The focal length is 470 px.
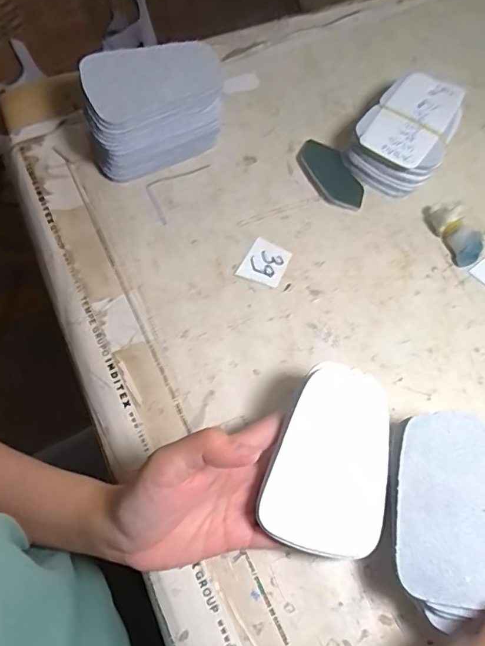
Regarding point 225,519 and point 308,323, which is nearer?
point 225,519

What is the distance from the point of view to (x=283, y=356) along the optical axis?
13.51 inches

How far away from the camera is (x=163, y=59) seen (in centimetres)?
37.9

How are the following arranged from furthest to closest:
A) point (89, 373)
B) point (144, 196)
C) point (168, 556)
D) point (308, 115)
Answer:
1. point (308, 115)
2. point (144, 196)
3. point (89, 373)
4. point (168, 556)

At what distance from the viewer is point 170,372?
333 millimetres

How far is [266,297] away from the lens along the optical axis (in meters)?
0.36

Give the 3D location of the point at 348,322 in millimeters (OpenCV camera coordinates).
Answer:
(79, 0, 355)

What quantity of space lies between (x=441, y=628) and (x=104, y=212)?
0.37m

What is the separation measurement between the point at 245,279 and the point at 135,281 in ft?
0.28

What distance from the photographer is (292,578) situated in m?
0.28

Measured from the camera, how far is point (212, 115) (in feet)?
1.28

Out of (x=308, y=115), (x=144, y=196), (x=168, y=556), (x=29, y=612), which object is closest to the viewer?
(x=29, y=612)

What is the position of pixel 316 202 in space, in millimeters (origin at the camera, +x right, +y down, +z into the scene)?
(62, -101, 403)

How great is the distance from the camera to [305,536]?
0.26 m

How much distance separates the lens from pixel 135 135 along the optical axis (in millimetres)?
362

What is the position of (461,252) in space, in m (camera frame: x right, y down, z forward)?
(0.172, -0.055, 0.374)

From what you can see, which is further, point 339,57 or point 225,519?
point 339,57

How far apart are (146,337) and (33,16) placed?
1.07 m

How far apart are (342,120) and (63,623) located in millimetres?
437

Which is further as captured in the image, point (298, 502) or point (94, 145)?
point (94, 145)

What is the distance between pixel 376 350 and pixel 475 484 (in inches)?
4.47

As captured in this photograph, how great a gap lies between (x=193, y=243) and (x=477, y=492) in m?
0.26

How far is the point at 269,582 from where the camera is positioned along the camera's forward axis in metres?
0.28
